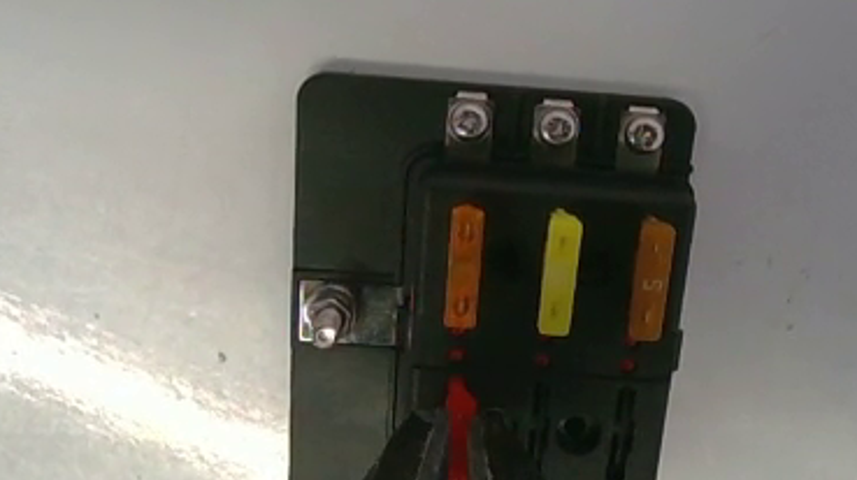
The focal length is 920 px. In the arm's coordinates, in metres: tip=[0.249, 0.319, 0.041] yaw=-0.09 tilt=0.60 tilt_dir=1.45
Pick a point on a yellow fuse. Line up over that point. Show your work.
Yellow fuse: at (563, 246)
Where the gripper would land: (440, 407)
Offset right in the picture ≈ 0.020 m
Offset up in the picture ≈ 0.029 m
Picture right, in the arm's axes = (cos(yaw), sin(yaw)) = (cos(-0.09), sin(-0.09)) = (0.996, -0.090)
Picture up, in the arm's axes = (-sin(yaw), cos(yaw)) = (0.090, 0.996)
Move = offset right · picture right + offset up · picture up = 0.020 · (0.996, -0.090) + 0.029 · (0.090, 0.996) = (0.023, 0.027) m
Goal = tip + move = (0.249, 0.319) + (0.023, 0.027) = (0.272, 0.346) m
Length of the move = √(0.023² + 0.027²) = 0.035 m
Lined up to begin with (within 0.02 m)? 0.035 ≥ 0.02, so no
